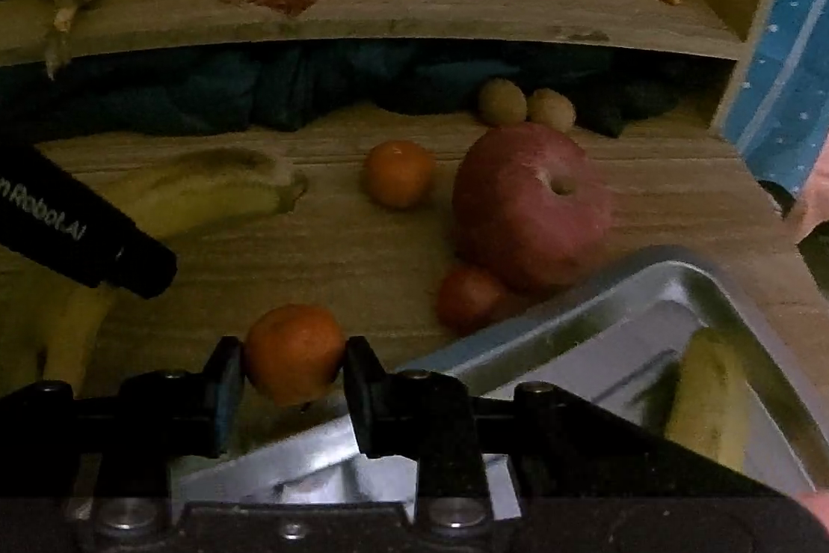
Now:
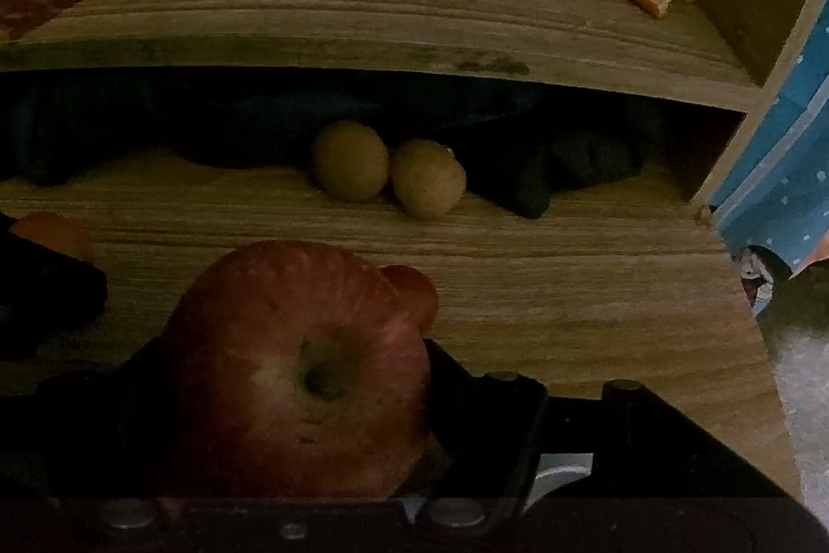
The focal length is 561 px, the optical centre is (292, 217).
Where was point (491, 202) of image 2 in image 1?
[589, 130]
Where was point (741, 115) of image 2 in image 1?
[734, 62]
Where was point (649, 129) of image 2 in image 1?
[678, 77]
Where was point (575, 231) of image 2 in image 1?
[643, 144]
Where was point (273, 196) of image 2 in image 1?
[457, 130]
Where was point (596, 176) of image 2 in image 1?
[651, 108]
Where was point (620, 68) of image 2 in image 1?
[660, 35]
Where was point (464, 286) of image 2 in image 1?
hidden
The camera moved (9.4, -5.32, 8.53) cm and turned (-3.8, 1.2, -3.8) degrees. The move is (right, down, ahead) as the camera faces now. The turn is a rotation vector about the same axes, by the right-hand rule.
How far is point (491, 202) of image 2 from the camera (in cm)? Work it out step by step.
Match in image 1: (589, 130)
Lens distortion: too large to triangulate
Estimated depth ≈ 20.2 cm
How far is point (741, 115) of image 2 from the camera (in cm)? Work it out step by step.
Match in image 1: (734, 62)
Lens distortion: too large to triangulate
Estimated depth ≈ 16.3 cm
